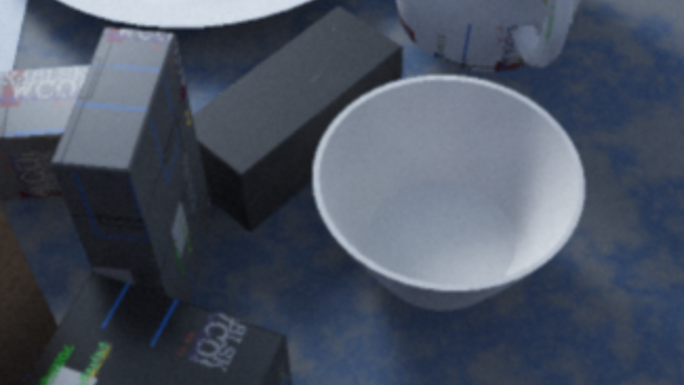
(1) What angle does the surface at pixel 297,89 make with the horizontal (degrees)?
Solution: 0 degrees
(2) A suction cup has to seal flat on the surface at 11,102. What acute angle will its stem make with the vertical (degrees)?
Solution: 0 degrees
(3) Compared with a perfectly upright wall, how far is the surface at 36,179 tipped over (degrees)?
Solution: 0 degrees
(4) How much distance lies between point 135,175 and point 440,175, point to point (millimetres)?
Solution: 150 mm
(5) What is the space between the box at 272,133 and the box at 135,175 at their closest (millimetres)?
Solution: 5 mm
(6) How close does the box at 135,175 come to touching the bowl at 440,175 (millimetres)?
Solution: 45 mm
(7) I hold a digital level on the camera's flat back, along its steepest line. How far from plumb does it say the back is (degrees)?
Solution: 53 degrees
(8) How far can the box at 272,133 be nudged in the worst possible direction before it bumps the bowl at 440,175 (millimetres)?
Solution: 16 mm
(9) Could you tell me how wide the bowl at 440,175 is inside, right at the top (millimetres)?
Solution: 93 mm
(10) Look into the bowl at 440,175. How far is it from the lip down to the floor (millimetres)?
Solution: 42 mm
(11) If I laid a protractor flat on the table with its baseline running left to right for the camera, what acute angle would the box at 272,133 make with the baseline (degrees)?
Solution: 47 degrees
